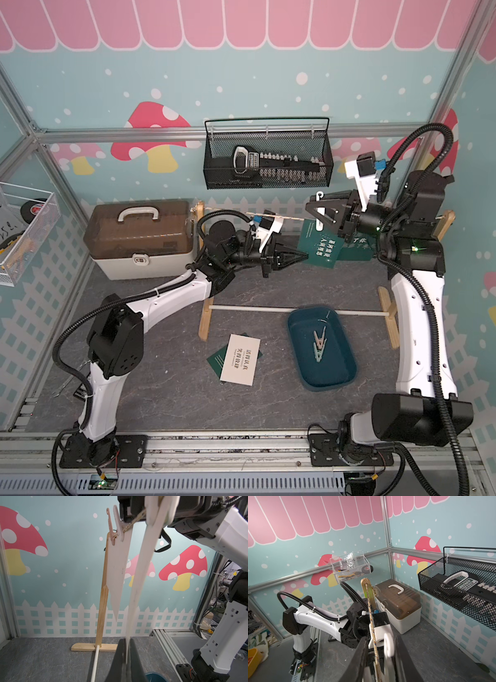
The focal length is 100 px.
Along the camera's viewing axis, pixel [401, 605] is 56 cm out.
Pixel [453, 561] lies at roughly 40 cm from the camera.
In this photo, of pixel [338, 617] and pixel [388, 646], the one closer to the camera is pixel [388, 646].
When pixel [465, 584] and pixel [311, 555] are compared by distance to the camera, the closer is pixel [465, 584].
Looking through the camera, pixel [259, 670] is about 69 cm away.
From pixel [465, 584] to pixel [401, 605] it is 30 cm.
